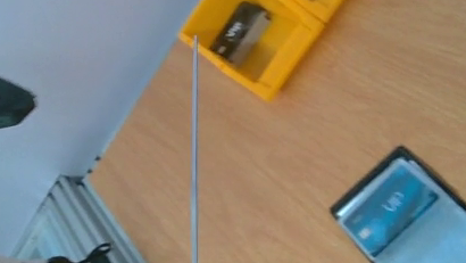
To turn away from the thin pale blue credit card at (402, 197), should the wrist camera pan right or left? left
Would the card holder at (440, 254) take up more room on the table than the thin pale blue credit card at (402, 197)? yes
Should I tell someone to clear more table space for the card holder at (440, 254) than for the thin pale blue credit card at (402, 197)? yes
